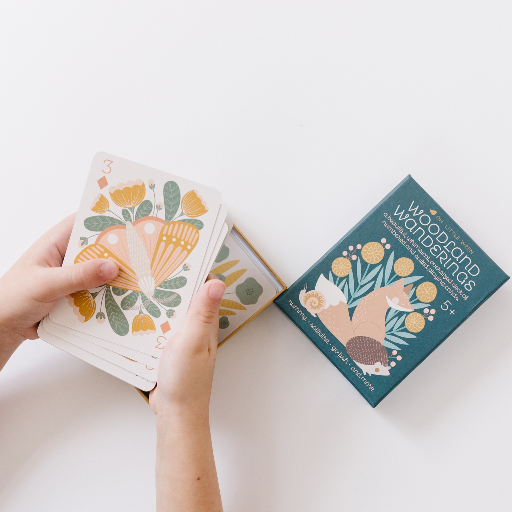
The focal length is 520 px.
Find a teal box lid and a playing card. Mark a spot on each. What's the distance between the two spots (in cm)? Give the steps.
Teal box lid: at (392, 291), depth ≈ 36.9 cm
Playing card: at (140, 253), depth ≈ 34.3 cm
Difference across the image ≈ 17.4 cm
Depth difference = 36.9 - 34.3 = 2.6 cm
Distance = √(difference across the image² + depth difference²) = √(17.4² + 2.6²) = 17.6 cm
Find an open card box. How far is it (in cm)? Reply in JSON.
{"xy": [241, 286], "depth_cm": 37.3}
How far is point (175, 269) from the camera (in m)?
0.34
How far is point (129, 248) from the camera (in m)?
0.34
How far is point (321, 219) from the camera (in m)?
0.39
